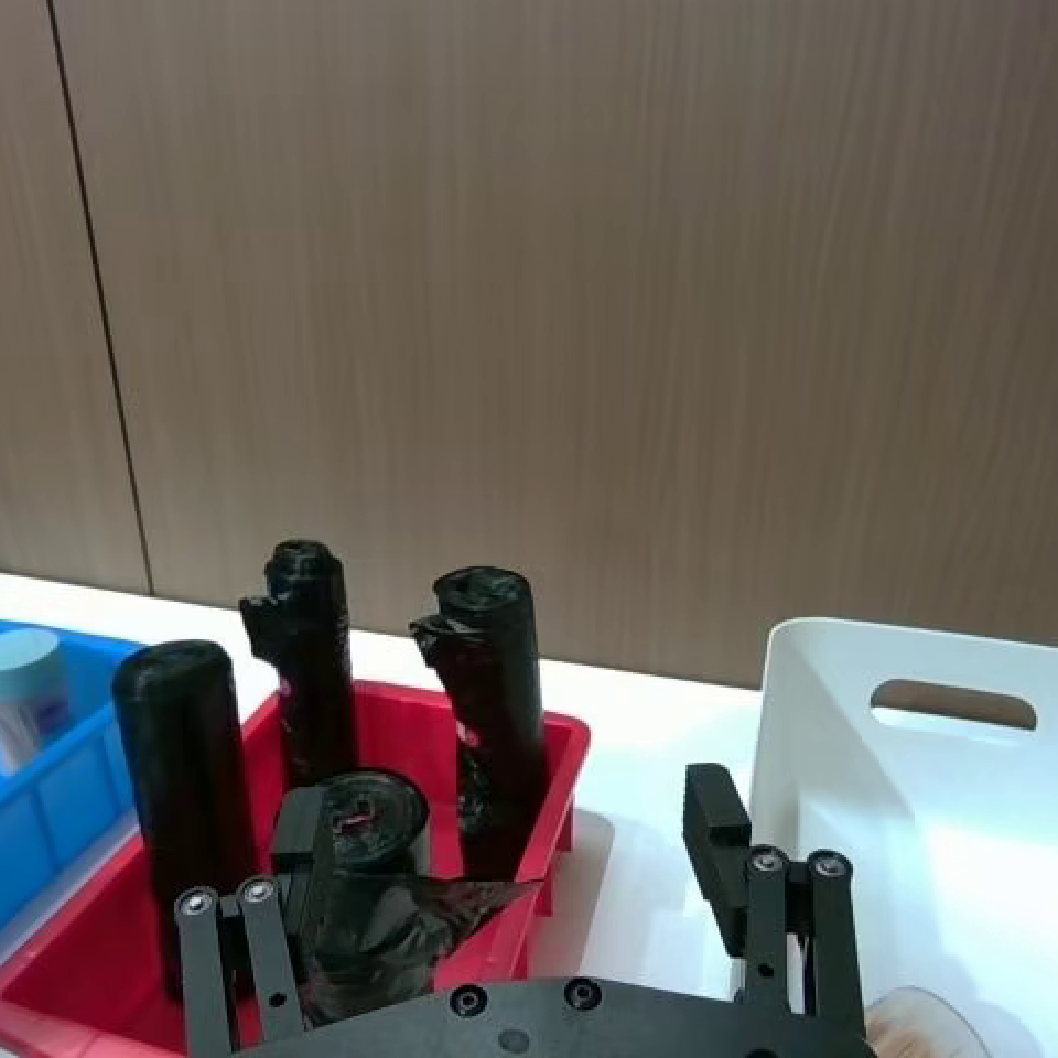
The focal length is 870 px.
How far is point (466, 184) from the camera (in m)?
0.552
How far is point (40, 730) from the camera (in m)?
0.503
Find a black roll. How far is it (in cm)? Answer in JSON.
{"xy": [175, 695], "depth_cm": 32.0}
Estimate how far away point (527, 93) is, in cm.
52.1
